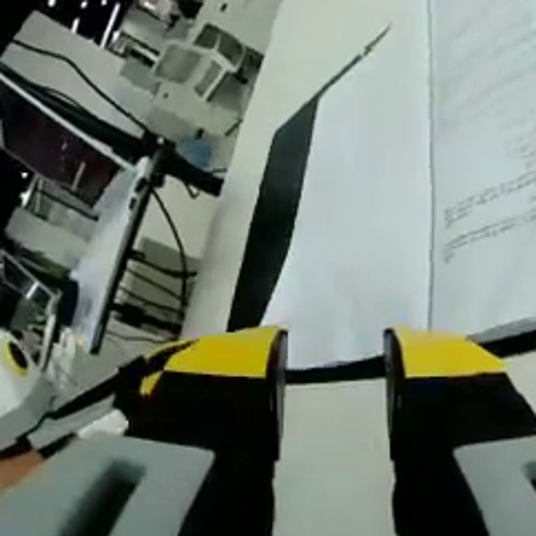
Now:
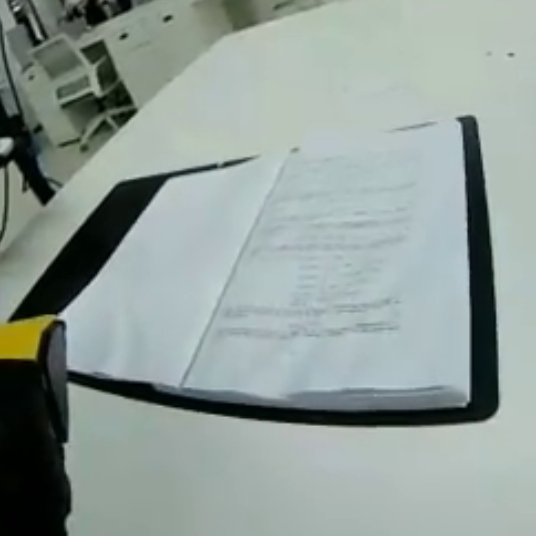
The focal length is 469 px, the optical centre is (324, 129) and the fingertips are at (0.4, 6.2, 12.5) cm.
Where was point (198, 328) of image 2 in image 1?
[421, 255]
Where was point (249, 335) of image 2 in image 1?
[487, 236]
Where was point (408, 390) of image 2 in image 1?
out of view
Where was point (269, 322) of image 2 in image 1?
[502, 207]
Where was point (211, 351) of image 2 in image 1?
[449, 277]
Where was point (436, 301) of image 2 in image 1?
out of view
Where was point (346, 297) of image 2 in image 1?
out of view
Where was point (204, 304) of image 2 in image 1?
[418, 219]
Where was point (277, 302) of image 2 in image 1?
[500, 174]
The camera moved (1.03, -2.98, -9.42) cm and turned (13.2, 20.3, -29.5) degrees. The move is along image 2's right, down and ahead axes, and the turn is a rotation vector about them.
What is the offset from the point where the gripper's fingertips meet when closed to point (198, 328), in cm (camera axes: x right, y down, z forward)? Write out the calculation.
Match in image 1: (421, 255)
Lens distortion: too large to triangulate
Depth by eye ≈ 31.7 cm
Right of the camera ≈ -9.4 cm
Down from the camera ≈ 14.8 cm
Offset = (right, down, depth) - fingertips = (-9.4, 14.8, 31.7) - (0.4, 6.2, 12.5) = (-9.8, 8.6, 19.2) cm
Between the fingers? no
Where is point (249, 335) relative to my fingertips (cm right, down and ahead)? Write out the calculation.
Match in image 1: (487, 236)
Lens distortion: too large to triangulate
Depth by eye ≈ 29.4 cm
Right of the camera ≈ -5.1 cm
Down from the camera ≈ 14.0 cm
Offset = (right, down, depth) - fingertips = (-5.1, 14.0, 29.4) - (0.4, 6.2, 12.5) = (-5.5, 7.8, 16.9) cm
Between the fingers? no
